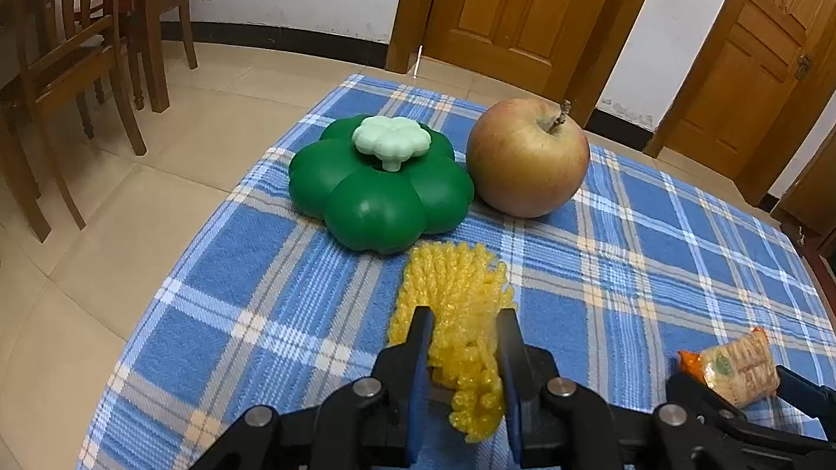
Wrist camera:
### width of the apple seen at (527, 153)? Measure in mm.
67

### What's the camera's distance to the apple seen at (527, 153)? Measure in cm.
17.6

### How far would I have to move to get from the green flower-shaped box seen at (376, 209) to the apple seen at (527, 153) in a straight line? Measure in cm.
7.8

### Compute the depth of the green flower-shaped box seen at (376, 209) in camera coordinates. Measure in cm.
15.5

